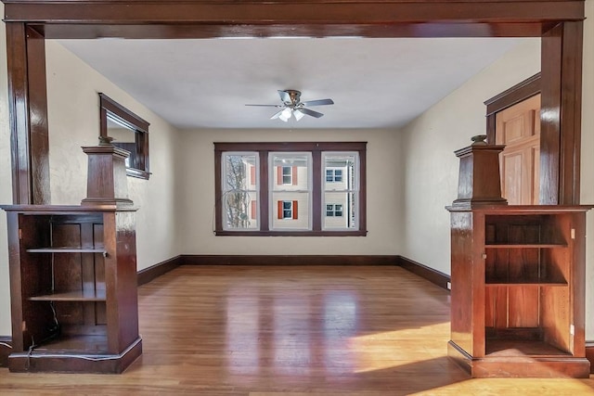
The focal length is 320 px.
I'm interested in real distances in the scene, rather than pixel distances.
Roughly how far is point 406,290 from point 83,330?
11.8ft

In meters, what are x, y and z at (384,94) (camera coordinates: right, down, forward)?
(1.13, -1.34, 4.14)

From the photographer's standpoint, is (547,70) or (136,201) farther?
(136,201)

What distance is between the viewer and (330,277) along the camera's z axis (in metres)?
5.08

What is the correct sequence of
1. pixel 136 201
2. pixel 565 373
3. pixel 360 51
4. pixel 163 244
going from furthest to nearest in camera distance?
1. pixel 163 244
2. pixel 136 201
3. pixel 360 51
4. pixel 565 373

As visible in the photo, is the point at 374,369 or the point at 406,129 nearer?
the point at 374,369

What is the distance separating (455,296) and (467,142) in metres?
2.11

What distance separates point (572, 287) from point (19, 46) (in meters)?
4.06

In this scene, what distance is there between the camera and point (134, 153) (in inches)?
184

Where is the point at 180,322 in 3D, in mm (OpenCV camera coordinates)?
(-1145, 1223, 3170)

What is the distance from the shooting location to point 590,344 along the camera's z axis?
220 cm

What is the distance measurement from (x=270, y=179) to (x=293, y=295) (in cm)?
270

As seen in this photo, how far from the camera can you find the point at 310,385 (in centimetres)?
208

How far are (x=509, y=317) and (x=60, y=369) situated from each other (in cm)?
323

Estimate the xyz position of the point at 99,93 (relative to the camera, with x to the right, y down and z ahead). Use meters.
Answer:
(-2.16, -1.15, 3.53)

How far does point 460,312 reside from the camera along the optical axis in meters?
2.30

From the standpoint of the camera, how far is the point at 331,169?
6.31 meters

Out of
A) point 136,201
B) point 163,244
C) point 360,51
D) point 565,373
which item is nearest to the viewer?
point 565,373

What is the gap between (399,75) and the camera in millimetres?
3553

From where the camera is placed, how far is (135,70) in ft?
11.1

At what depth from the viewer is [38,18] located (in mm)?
2174

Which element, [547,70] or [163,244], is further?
[163,244]

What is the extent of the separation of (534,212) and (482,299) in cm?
65
